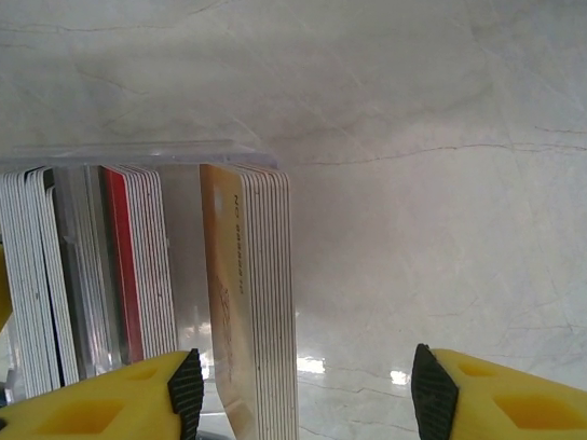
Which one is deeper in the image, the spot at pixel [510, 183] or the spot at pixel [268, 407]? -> Farther: the spot at pixel [510, 183]
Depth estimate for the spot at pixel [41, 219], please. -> 12 centimeters.
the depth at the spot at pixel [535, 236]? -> It's roughly 17 centimeters from the lens.
